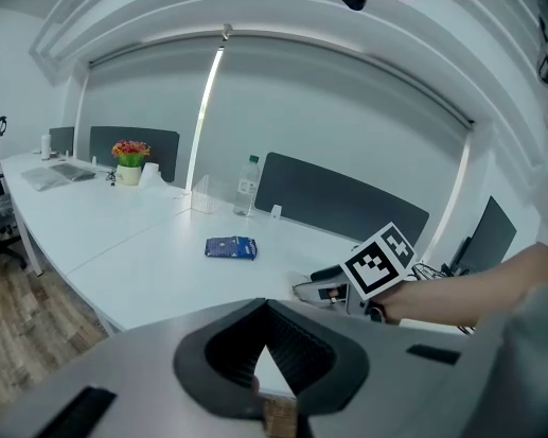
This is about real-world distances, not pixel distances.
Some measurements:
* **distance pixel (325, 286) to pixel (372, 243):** 4.3 in
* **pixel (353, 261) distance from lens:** 7.8 in
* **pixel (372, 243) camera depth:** 7.2 in
